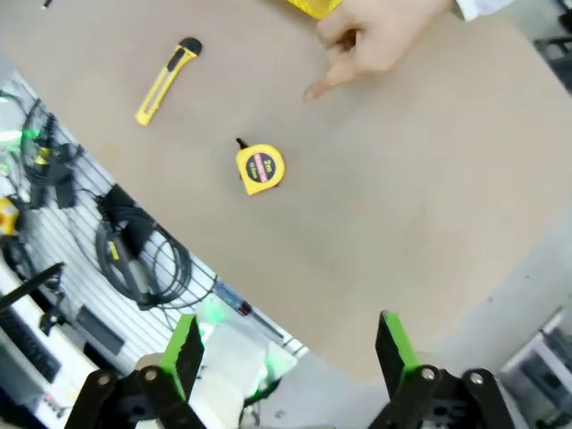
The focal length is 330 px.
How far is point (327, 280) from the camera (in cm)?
45.9
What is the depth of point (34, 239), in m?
0.686
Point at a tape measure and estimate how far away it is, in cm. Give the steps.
Position in the image: (261, 161)
Opposite edges: (239, 168), (281, 155)
Size in pixels = √((281 - 239)² + (168 - 155)²) = 44 px
Real size ≈ 5.7 cm
Distance = focal length · real size / size in pixels = 330 · 5.7 / 44 = 42.8 cm
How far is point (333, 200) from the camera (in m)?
0.432
